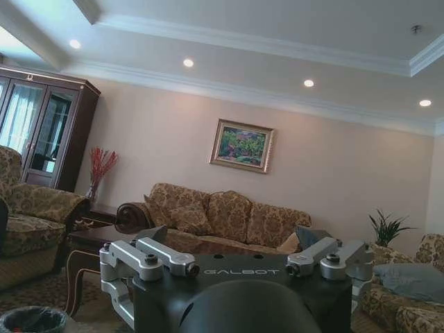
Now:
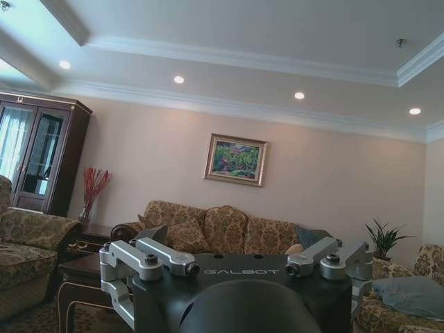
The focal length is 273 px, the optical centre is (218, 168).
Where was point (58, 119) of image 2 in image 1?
[66, 100]
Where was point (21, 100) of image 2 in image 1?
[31, 78]
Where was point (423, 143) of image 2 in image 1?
[431, 136]
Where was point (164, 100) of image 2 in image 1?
[172, 83]
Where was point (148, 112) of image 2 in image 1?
[156, 95]
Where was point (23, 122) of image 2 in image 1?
[32, 100]
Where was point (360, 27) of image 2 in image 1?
[375, 12]
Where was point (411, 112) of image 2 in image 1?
[421, 103]
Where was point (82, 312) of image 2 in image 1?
[89, 284]
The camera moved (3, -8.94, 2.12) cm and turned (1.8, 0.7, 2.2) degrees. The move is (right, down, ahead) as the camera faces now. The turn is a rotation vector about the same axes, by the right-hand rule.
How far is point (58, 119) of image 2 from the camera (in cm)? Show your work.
Match in image 1: (66, 100)
Lens distortion: small
Corrected for the turn = (66, 100) rotated by (-1.8, -0.7, -2.2) degrees = (60, 115)
Parallax in y = 115 − 119 = -4 px, too small to triangulate
Estimated depth ≈ 350.3 cm
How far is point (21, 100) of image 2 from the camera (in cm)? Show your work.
Match in image 1: (31, 78)
Lens distortion: small
Corrected for the turn = (31, 78) rotated by (-1.8, -0.7, -2.2) degrees = (25, 94)
Parallax in y = 94 − 100 = -6 px, too small to triangulate
Estimated depth ≈ 350.8 cm
